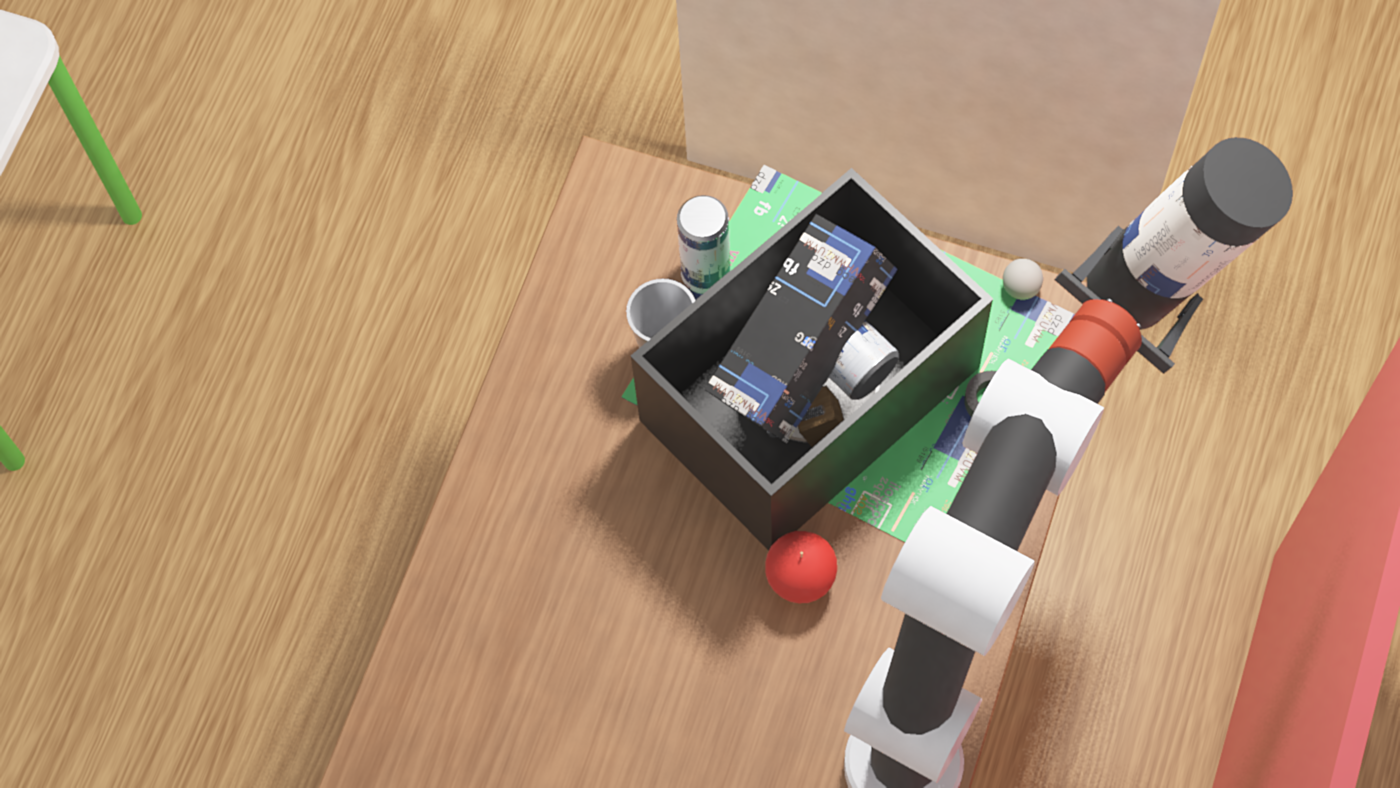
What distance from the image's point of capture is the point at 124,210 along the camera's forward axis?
3338 millimetres

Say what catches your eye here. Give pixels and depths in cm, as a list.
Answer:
- ball [1022,279]: 257.1 cm
- bottle [1194,230]: 218.8 cm

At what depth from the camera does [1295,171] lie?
3.359m

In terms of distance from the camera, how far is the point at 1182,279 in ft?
7.391

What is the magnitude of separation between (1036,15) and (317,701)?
4.042ft

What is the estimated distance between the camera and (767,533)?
2.461m

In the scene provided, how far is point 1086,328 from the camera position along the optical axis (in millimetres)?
2216

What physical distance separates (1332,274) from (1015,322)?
87.4 cm

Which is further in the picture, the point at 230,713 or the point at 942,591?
the point at 230,713

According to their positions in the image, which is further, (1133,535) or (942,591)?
(1133,535)

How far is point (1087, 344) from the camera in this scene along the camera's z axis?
220.4 cm

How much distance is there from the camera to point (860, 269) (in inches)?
92.90

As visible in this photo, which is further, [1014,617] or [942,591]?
[1014,617]

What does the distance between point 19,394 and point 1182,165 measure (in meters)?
1.599

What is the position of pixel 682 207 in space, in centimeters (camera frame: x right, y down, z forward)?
(-1.8, -19.0, 251.1)

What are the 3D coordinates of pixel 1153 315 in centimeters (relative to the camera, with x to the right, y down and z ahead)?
(42.8, -7.4, 232.7)

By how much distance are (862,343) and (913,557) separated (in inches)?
18.60

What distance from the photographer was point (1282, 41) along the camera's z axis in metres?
3.438
